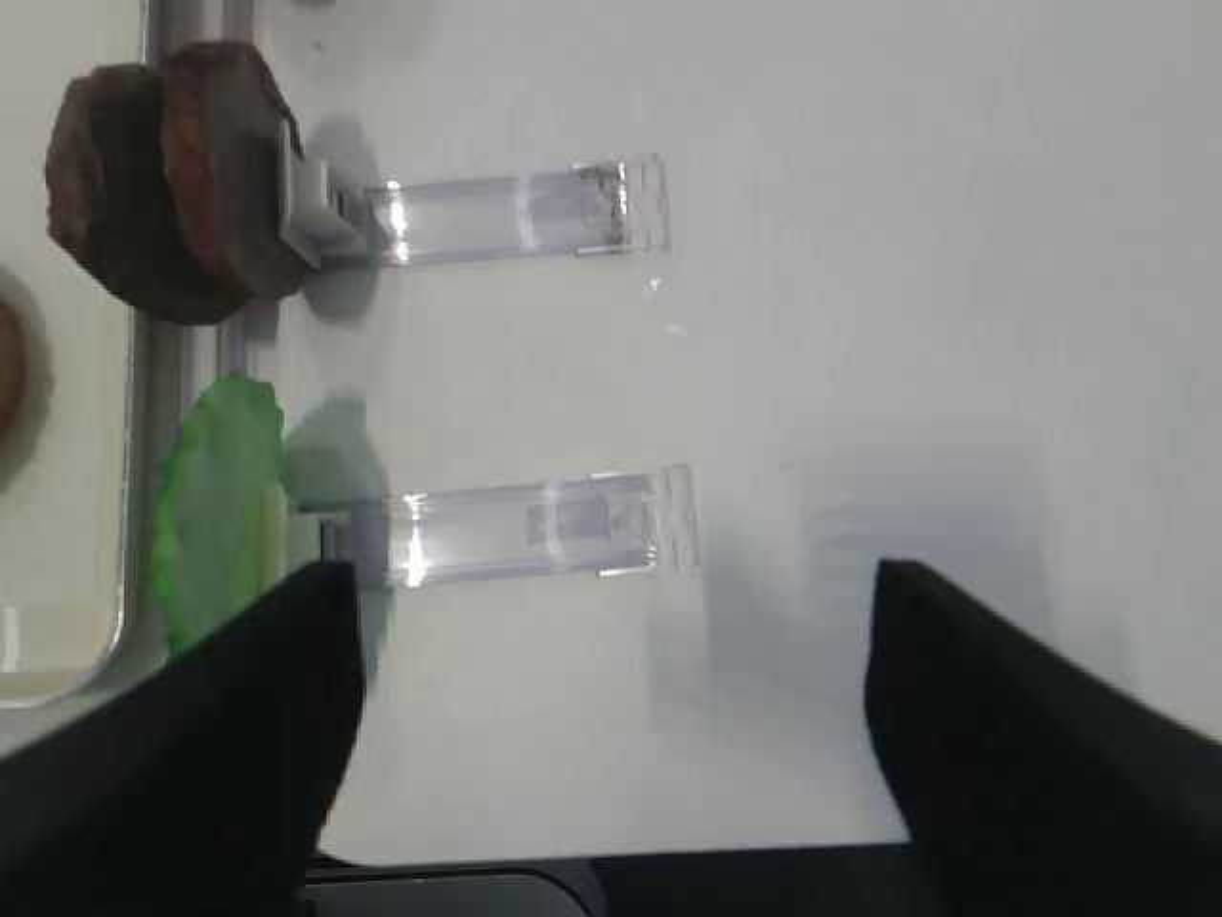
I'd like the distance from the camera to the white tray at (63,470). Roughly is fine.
About 364 millimeters
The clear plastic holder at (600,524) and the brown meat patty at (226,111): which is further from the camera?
The clear plastic holder
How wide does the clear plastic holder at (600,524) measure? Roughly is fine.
About 33 millimeters
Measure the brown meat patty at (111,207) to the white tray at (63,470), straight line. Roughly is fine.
About 124 millimeters
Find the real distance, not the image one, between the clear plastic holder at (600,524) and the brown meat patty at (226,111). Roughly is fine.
About 186 millimeters
